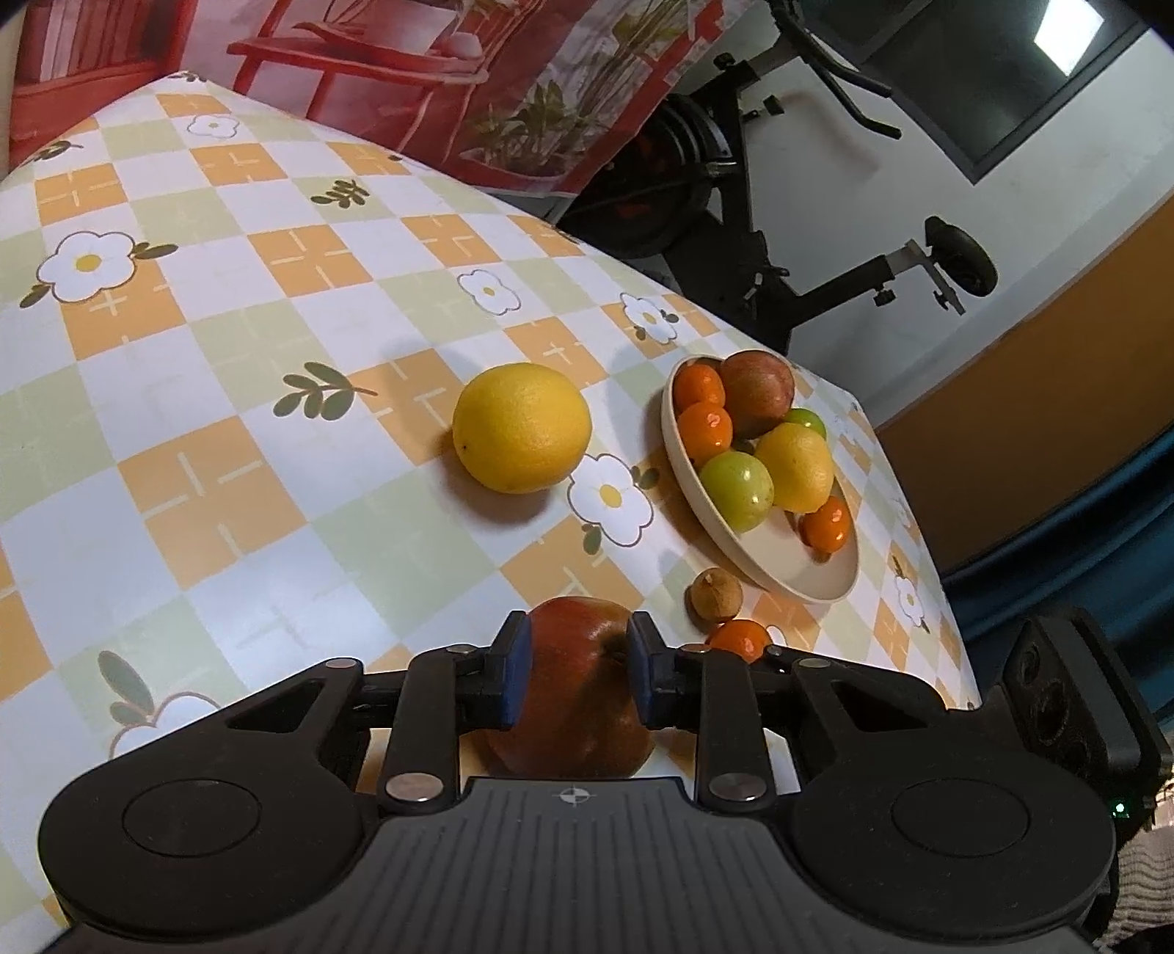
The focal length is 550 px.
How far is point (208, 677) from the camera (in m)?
0.135
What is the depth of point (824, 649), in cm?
33.0
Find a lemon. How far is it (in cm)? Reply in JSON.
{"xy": [522, 428], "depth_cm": 20.7}
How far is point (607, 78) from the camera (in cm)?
86.5
